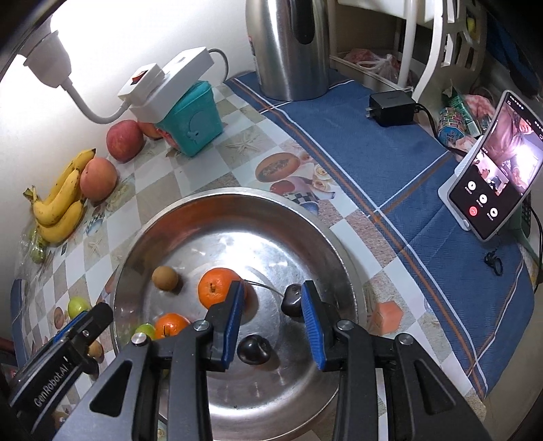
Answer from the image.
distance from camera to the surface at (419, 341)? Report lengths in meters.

0.135 m

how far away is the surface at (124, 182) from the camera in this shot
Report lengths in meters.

0.272 m

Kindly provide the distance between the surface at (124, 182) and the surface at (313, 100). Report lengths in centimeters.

33.6 cm

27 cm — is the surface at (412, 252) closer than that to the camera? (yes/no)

yes

